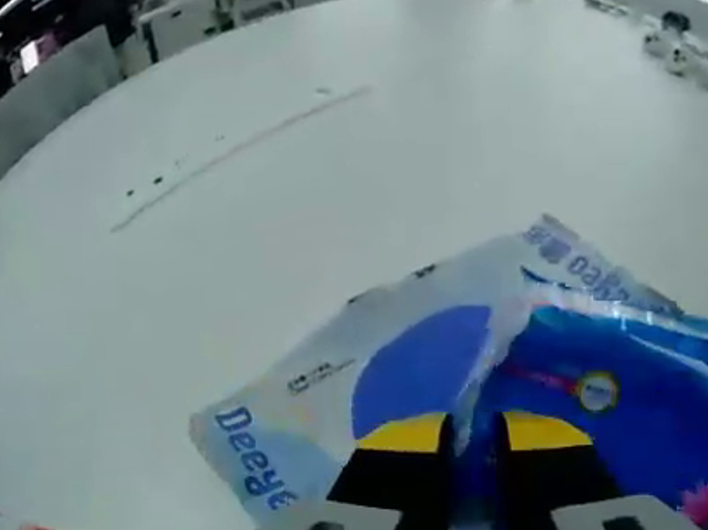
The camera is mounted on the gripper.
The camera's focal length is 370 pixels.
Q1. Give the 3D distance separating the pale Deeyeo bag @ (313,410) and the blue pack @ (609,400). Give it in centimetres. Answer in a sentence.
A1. That's roughly 11.8 cm.

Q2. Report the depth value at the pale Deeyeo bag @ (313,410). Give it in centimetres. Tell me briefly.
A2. Close to 15.0 cm.

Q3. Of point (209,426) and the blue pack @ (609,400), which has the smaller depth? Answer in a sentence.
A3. The blue pack @ (609,400) is in front.

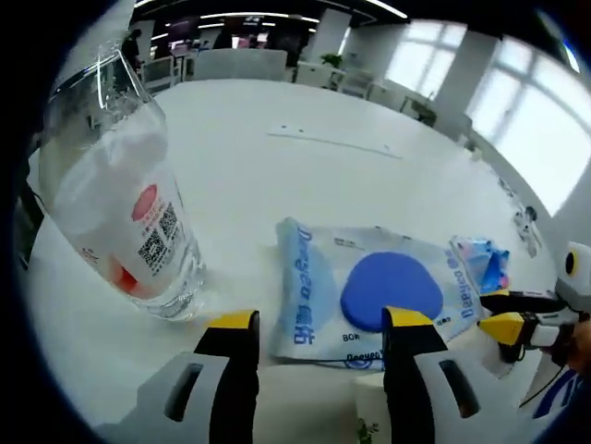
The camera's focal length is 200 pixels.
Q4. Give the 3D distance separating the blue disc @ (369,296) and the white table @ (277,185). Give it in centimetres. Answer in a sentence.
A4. That's roughly 15.5 cm.

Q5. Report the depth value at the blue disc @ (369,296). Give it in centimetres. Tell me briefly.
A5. Close to 14.7 cm.

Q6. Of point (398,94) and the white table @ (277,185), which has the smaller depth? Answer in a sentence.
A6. The white table @ (277,185) is in front.

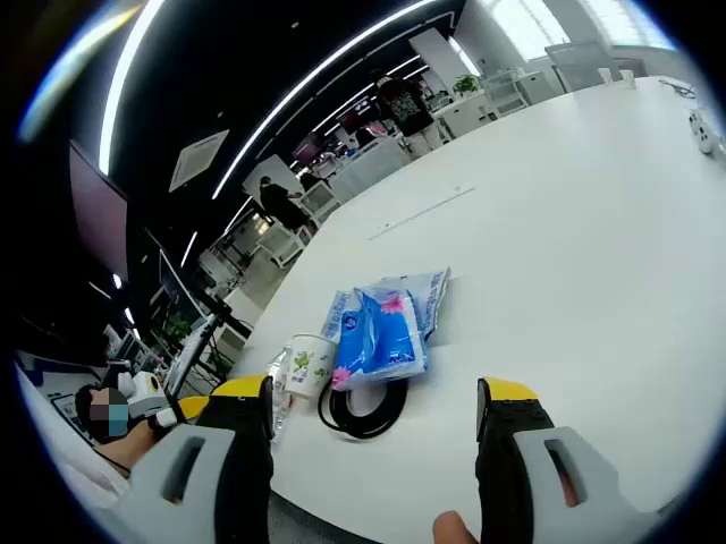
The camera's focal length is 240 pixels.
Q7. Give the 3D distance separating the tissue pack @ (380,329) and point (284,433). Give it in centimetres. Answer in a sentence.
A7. That's roughly 22.1 cm.

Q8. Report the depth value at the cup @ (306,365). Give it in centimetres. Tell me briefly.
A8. Close to 27.9 cm.

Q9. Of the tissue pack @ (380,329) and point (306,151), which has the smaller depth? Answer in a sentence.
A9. The tissue pack @ (380,329) is in front.

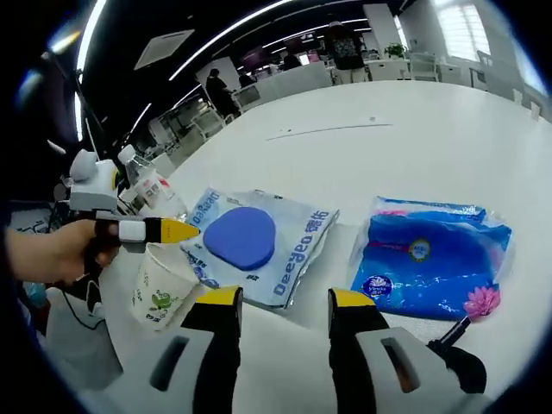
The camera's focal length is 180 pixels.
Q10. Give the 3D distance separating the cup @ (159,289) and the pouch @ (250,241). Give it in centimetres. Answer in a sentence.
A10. That's roughly 11.4 cm.

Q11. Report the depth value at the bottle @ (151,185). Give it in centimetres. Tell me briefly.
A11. Close to 23.7 cm.

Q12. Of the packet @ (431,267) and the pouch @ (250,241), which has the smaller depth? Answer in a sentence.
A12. The packet is in front.

